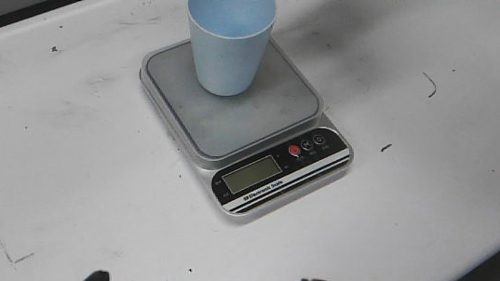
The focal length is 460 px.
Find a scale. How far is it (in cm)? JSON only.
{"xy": [262, 146], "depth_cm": 42.9}
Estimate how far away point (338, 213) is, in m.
0.430
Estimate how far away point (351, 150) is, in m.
0.442
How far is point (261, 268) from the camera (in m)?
0.400
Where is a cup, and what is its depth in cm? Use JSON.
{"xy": [235, 22], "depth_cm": 42.1}
